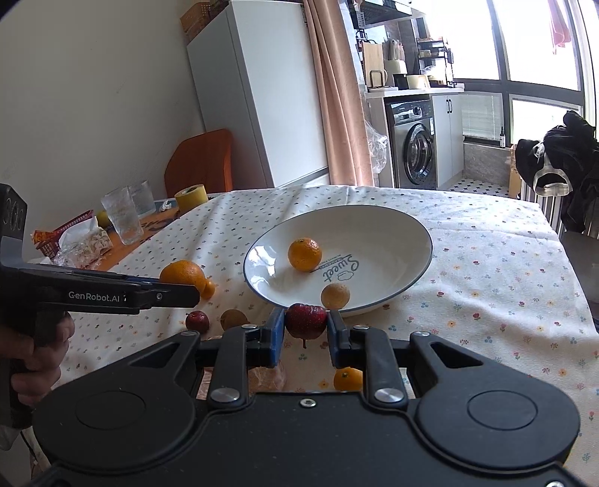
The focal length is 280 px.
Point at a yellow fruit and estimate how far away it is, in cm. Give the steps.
Position in the image: (304, 254)
Endpoints: (297, 239), (312, 270)
Apparent size = sqrt((312 - 297)^2 + (270 - 239)^2) = 34 px
Actual size ≈ 3.9 cm
Depth = focal length * actual size / apparent size = 280 * 3.9 / 34 = 32.1 cm
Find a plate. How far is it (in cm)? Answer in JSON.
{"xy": [377, 251], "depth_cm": 32.9}
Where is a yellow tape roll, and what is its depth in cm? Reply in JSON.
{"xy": [192, 196], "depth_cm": 62.8}
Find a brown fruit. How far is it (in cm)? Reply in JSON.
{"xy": [231, 318], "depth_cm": 25.7}
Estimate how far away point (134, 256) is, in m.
0.470
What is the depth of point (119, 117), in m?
1.057
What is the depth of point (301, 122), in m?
1.150
